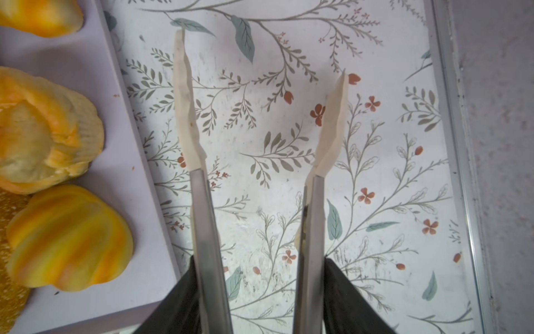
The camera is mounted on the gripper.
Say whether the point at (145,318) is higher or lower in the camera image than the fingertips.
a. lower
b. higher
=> a.
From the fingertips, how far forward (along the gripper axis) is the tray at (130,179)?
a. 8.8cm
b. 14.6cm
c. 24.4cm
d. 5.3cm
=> a.
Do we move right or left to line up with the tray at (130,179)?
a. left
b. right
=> a.
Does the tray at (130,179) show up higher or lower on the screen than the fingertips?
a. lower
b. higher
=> b.
